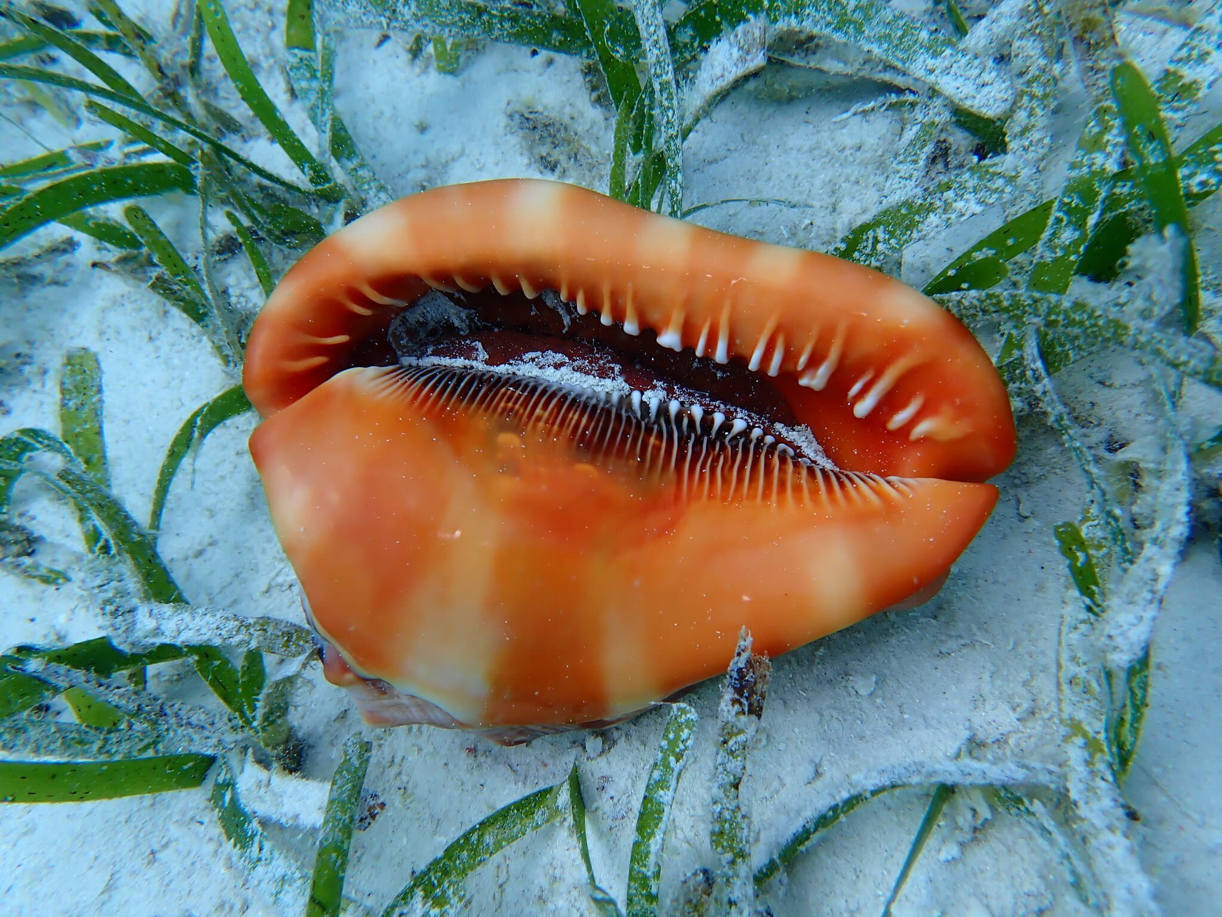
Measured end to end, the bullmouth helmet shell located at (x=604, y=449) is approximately 150 mm.
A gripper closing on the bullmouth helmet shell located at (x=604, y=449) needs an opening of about 104 mm.
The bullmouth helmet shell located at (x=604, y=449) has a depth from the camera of 149 mm.
